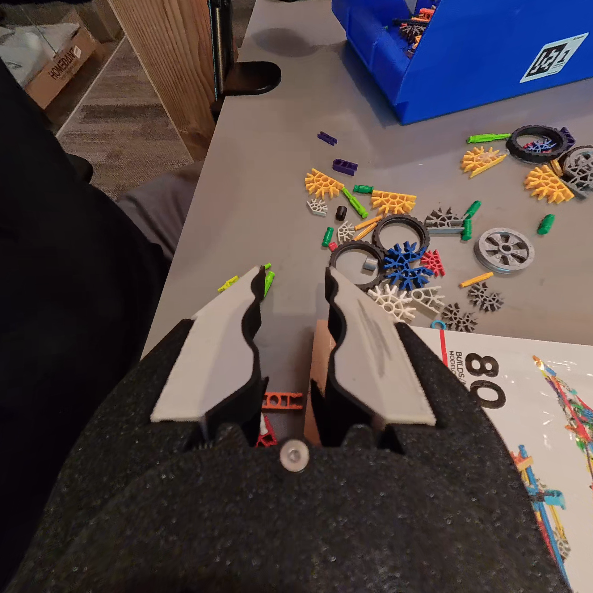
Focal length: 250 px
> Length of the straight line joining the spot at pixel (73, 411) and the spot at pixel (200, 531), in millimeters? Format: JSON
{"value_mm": 195}
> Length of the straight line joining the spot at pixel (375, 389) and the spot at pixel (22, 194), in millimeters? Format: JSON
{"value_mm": 246}
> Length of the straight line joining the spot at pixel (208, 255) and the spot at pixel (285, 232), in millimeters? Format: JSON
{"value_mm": 71}
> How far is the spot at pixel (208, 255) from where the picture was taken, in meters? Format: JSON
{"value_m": 0.219}
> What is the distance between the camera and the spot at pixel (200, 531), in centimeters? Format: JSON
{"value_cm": 4.1}
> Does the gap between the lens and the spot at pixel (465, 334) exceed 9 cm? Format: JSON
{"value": true}
